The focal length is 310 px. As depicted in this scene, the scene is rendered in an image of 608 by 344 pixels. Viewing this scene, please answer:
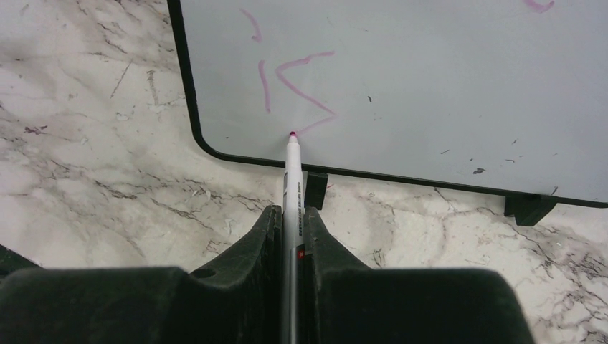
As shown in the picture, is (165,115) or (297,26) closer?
(297,26)

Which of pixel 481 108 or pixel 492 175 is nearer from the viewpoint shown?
pixel 481 108

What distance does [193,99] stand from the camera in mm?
171

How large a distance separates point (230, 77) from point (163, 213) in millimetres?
114

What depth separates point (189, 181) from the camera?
0.728 feet

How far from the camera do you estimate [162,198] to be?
0.219 metres

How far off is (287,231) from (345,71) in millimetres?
84

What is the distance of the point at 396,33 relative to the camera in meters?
0.140

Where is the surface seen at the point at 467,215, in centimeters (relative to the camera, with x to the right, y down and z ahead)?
(12.5, 3.2, 23.9)

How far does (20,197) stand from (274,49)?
0.205 metres

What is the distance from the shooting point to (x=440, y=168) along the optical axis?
20.1 centimetres

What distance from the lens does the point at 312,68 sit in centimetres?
15.5

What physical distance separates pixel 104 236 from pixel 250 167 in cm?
11.1

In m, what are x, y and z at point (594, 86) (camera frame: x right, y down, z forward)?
(0.144, -0.044, 0.153)

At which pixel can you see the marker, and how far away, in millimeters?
[292, 172], 160 millimeters

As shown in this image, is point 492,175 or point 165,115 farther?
point 165,115

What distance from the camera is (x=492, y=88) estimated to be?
15.7 centimetres

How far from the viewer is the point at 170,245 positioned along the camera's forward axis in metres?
0.217
